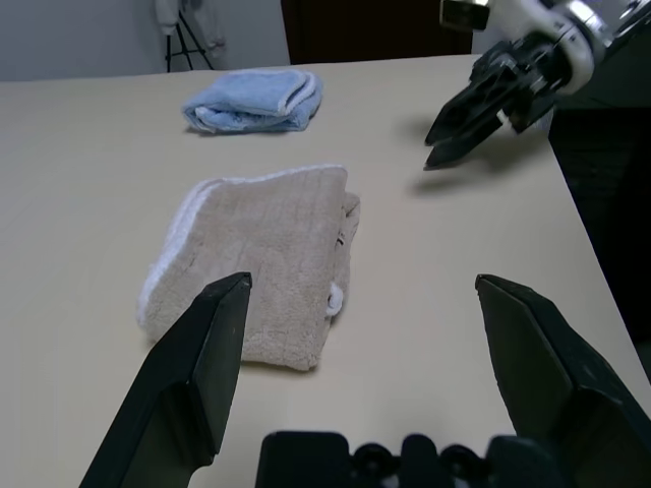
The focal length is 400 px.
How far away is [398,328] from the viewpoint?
242 mm

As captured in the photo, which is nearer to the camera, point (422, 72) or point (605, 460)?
point (605, 460)

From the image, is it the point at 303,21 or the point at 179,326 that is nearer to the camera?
the point at 179,326

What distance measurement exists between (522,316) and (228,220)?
8.93 inches

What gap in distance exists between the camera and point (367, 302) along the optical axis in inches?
10.31

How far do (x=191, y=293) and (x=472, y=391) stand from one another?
0.550 ft

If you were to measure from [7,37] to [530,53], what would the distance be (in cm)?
148.0

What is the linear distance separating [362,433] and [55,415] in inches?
6.90

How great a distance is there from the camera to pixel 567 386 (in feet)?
0.24

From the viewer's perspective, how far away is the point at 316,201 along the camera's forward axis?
0.963 feet

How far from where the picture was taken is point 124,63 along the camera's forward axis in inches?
68.61

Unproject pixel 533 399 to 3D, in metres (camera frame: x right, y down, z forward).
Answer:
(0.045, 0.033, 0.085)

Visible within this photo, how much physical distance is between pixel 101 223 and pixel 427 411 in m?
0.34

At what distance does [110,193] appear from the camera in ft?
1.40

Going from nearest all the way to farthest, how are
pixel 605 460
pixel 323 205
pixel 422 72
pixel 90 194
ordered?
pixel 605 460 < pixel 323 205 < pixel 90 194 < pixel 422 72

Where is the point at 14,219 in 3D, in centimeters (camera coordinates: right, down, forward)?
(-32.5, -3.0, 41.3)

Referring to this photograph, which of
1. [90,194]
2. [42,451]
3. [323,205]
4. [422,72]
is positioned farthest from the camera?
[422,72]

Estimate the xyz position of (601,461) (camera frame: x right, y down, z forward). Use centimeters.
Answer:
(4.9, 3.8, 6.9)

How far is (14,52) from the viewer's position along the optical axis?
120.4cm

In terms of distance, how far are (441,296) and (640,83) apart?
220.9 cm

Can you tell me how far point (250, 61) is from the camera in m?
2.01

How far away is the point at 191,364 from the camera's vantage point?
0.08 metres

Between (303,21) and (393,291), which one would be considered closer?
(393,291)
